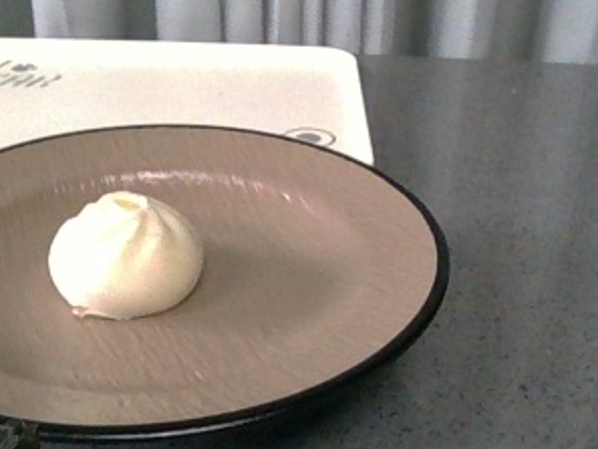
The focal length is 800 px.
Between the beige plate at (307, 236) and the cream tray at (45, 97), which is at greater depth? The cream tray
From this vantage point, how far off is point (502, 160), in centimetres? Around 51.6 cm
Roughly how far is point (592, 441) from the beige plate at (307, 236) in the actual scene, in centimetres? Around 14.1 cm
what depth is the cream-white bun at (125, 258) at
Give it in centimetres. Around 28.6 cm
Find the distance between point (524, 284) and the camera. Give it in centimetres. Around 37.6 cm
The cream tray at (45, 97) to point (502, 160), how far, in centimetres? Around 32.6 cm
